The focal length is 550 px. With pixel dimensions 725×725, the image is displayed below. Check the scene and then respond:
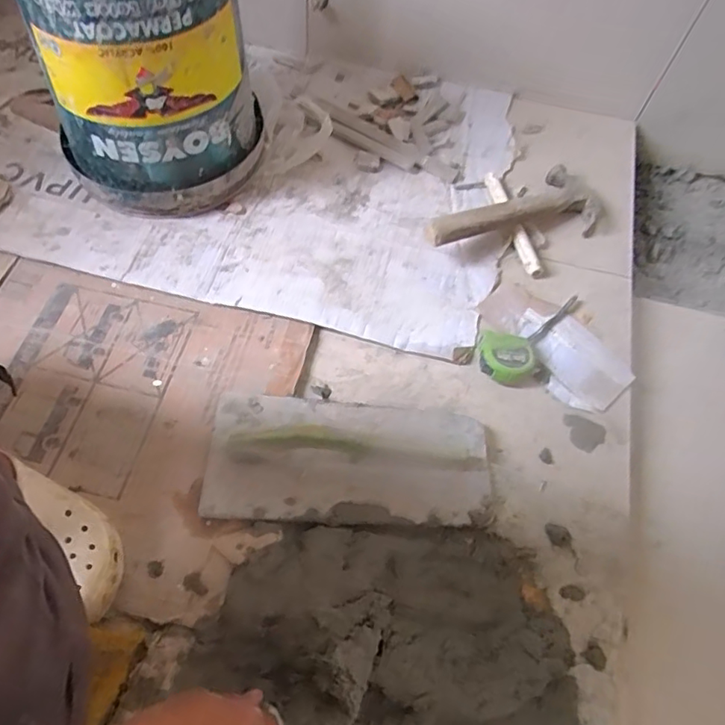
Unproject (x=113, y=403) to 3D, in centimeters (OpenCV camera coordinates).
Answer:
(-31.1, 5.2, 65.6)

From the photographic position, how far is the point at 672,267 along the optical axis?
978 mm

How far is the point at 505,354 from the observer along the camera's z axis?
71.1 cm

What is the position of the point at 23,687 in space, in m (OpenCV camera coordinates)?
(-0.169, 0.162, 0.255)

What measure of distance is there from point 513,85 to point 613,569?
777mm

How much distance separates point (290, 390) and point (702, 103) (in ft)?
2.844

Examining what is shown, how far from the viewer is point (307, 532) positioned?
566 mm

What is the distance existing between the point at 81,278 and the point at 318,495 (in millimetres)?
450

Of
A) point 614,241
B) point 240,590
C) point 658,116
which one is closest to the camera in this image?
point 240,590

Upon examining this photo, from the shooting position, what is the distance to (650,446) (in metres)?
0.759

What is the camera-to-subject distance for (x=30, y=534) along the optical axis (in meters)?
0.347

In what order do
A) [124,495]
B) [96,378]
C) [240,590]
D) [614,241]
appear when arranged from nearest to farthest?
[240,590]
[124,495]
[96,378]
[614,241]

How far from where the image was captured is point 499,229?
2.697 feet

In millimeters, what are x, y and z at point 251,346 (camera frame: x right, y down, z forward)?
(-147, -20, 709)

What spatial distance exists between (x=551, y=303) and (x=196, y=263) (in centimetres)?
50.0

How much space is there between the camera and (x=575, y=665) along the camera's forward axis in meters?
0.548

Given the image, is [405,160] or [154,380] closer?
[154,380]

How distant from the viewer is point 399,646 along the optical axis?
51.1 centimetres

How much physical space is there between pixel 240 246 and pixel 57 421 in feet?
1.117

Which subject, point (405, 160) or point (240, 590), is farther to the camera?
point (405, 160)

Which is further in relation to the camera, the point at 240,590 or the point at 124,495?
the point at 124,495

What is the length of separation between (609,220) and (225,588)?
758mm

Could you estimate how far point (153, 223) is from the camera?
0.796 meters
